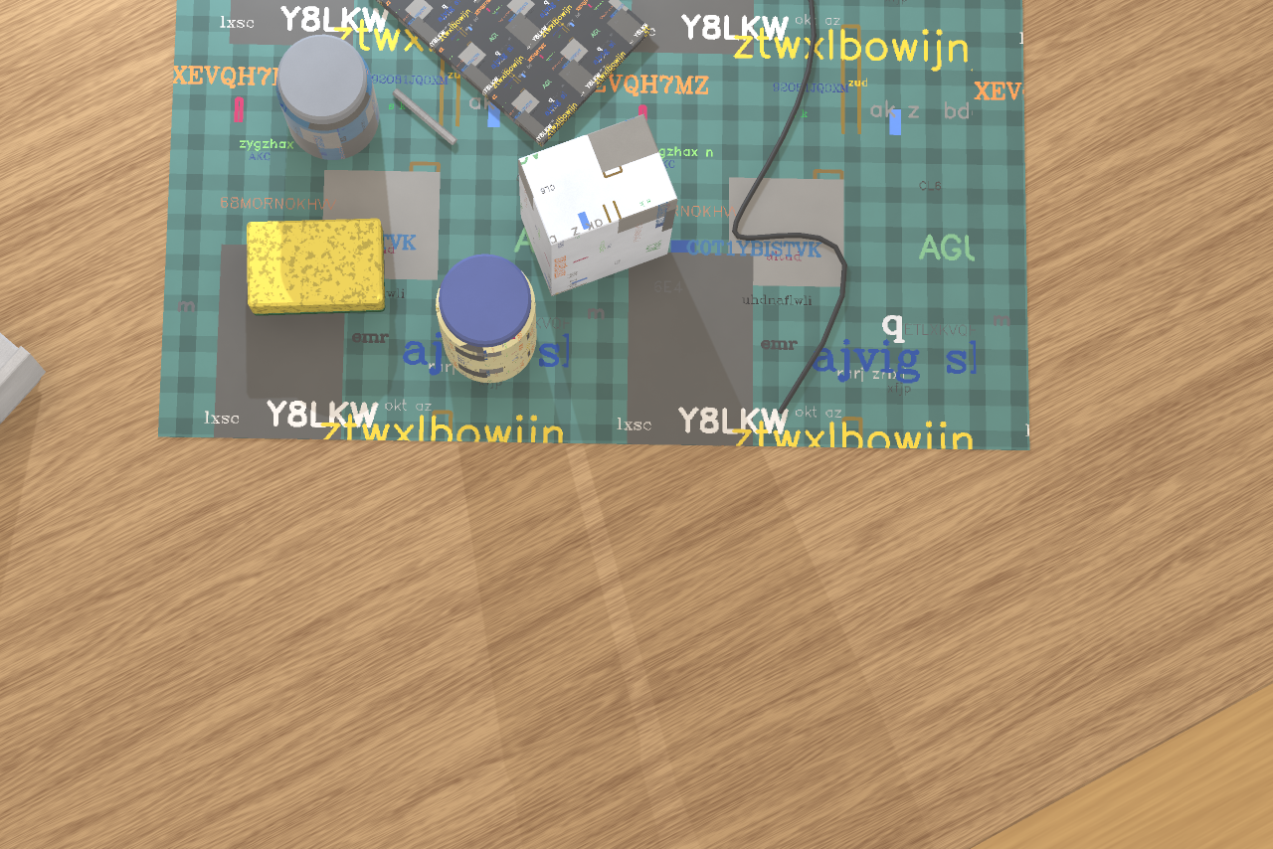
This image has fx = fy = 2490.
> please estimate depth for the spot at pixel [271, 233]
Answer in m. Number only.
1.83
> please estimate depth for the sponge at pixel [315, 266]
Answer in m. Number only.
1.83
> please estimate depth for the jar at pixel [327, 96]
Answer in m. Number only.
1.78
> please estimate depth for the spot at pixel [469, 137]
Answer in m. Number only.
1.89
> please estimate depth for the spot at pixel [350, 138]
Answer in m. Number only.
1.83
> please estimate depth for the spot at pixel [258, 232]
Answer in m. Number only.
1.83
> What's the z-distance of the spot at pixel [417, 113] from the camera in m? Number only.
1.88
